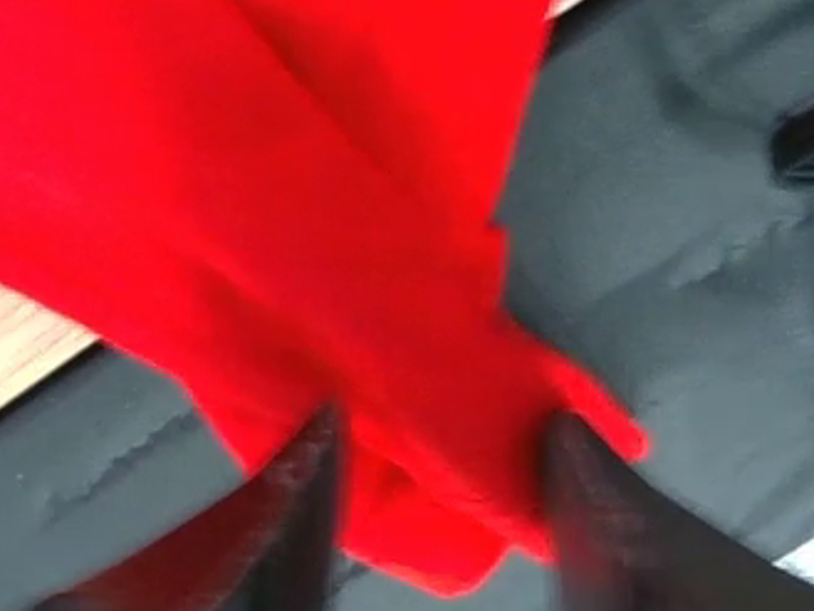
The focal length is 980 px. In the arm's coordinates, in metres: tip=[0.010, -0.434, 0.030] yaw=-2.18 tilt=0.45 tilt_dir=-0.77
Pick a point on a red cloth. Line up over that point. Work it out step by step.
Red cloth: pixel (154, 13)
Spot straight below the gripper: (450, 433)
Error right in the picture: about -0.037 m
Error up in the picture: about 0.062 m
Picture right, in the arm's axes = (cos(yaw), sin(yaw)) = (cos(-2.18), sin(-2.18)) = (-0.572, -0.820)
Picture up, in the arm's axes = (-sin(yaw), cos(yaw)) = (0.820, -0.572)
Move = error right * picture right + error up * picture up = -0.037 * (-0.572, -0.820) + 0.062 * (0.820, -0.572) = (0.072, -0.005) m
Target = tip + move = (0.010, -0.434) + (0.072, -0.005) = (0.082, -0.439) m
Length of the move = sqrt(0.072^2 + (-0.005)^2) = 0.072 m
Lined up to begin with (within 0.02 m)? 0.072 >= 0.02, so no
